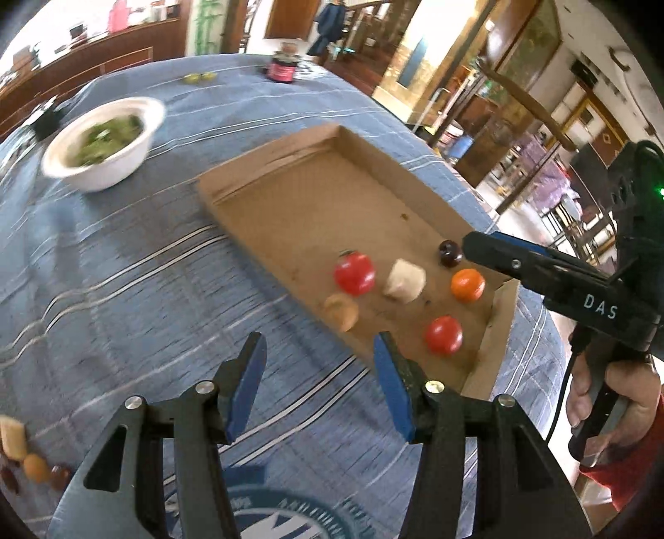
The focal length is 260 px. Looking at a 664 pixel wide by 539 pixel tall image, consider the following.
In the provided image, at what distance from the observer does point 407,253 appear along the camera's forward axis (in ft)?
0.838

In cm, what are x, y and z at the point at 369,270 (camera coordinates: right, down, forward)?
(3.9, -0.1, 19.7)

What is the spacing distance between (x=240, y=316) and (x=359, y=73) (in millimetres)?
3215

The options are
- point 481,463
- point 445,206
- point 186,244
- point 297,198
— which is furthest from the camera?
point 445,206

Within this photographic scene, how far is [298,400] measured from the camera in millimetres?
161

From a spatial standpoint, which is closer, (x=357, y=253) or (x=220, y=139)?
(x=357, y=253)

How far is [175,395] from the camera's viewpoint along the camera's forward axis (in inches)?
5.41

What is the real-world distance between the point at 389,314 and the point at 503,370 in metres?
0.168

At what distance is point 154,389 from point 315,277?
15.3cm

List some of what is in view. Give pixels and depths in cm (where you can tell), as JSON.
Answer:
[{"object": "white bowl", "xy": [104, 139]}, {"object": "woven blue checked cloth", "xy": [125, 270], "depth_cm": 16.5}, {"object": "tomatoes", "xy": [355, 274], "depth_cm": 19.2}]

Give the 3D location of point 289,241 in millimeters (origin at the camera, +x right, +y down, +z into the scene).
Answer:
(-26, -26, 221)

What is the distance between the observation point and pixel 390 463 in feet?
0.496

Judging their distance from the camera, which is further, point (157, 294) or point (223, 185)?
point (223, 185)

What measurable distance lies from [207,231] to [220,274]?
4.3cm

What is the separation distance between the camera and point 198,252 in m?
0.193

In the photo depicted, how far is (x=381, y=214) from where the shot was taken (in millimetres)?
273

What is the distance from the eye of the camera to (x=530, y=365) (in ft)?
0.759

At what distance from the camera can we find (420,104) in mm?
1629
